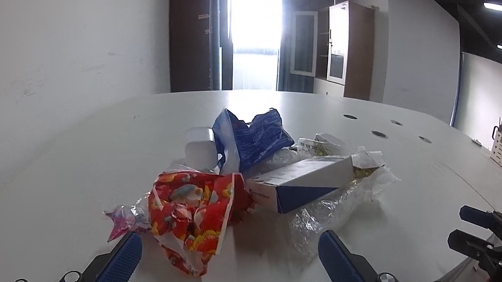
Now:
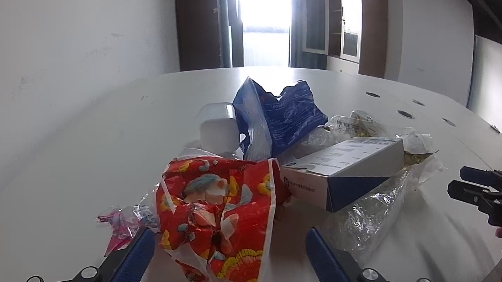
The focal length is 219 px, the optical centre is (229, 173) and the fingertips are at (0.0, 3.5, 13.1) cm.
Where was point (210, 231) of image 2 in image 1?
[187, 221]
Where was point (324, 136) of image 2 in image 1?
[287, 155]
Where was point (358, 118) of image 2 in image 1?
[317, 141]
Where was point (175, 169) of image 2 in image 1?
[163, 180]
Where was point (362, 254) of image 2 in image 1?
[308, 246]
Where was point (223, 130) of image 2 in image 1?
[204, 150]
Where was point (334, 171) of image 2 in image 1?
[283, 182]
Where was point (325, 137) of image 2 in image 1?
[288, 156]
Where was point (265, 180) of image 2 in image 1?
[228, 187]
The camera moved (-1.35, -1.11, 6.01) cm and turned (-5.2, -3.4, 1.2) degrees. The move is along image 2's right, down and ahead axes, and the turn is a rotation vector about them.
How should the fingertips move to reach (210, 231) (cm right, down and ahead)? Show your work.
Match in image 1: (187, 221)
Lens distortion: small
Corrected for the turn = (187, 221) rotated by (5.2, 3.4, -1.2) degrees = (202, 201)
Parallax in y = 201 − 231 = -30 px
Pixels from centre = 201 − 173 = 28 px
Depth = (focal length × move down − pixels from centre × move ahead) ÷ parallax = (219 × (-1.11) − 28 × 6.01) ÷ (-30) = (-243.09 − 168.28) ÷ (-30) = -411.37 ÷ (-30) = 13.7 cm
Right of the camera = (x − centre x) × depth ÷ focal length = (210 − 229) × 13.7 ÷ 219 = -1.2 cm
Down from the camera = (y − centre y) × depth ÷ focal length = (231 − 173) × 13.7 ÷ 219 = 3.6 cm
From the fingertips = (right, down, depth) − fingertips = (-1.2, 3.6, 13.7) − (0.0, 3.5, 13.1) = (-1.2, 0.1, 0.6) cm
Between the fingers? maybe
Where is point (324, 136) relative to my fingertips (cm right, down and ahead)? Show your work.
Match in image 1: (287, 155)
Lens distortion: too large to triangulate
Estimated depth ≈ 25.1 cm
Right of the camera ≈ 11.8 cm
Down from the camera ≈ -4.6 cm
From the fingertips = (right, down, depth) − fingertips = (11.8, -4.6, 25.1) − (0.0, 3.5, 13.1) = (11.8, -8.1, 12.0) cm
Between the fingers? no
